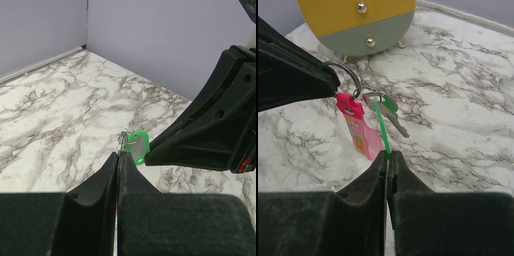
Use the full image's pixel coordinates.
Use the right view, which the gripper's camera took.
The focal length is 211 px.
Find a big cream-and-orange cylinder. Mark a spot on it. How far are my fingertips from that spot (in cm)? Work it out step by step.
Where the fingertips would meet: pixel (390, 154), depth ≈ 14.9 cm
Big cream-and-orange cylinder: pixel (359, 22), depth ≈ 43.2 cm
Ahead = object depth - fingertip depth = 43.2 - 14.9 = 28.3 cm
Right of the fingertips ≈ -7.8 cm
Down from the fingertips ≈ -24.0 cm
Straight-line distance = √(ahead² + right² + down²) = √(28.3² + (-7.8)² + (-24.0)²) = 37.9 cm
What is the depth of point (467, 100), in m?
0.43
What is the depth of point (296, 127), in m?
0.45
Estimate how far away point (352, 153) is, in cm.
39.6
